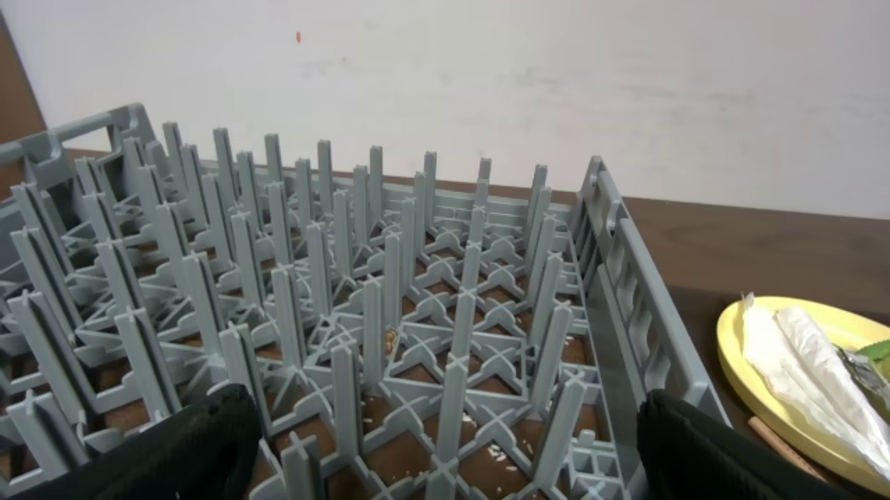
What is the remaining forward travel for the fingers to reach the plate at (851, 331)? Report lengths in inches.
9.2 inches in the pointing direction.
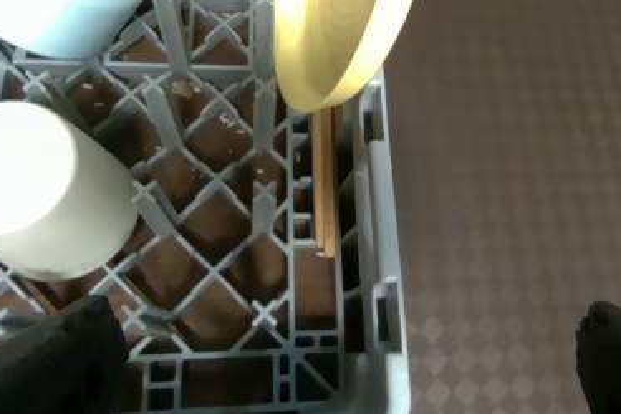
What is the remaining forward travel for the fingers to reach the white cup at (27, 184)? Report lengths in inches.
4.6 inches in the pointing direction.
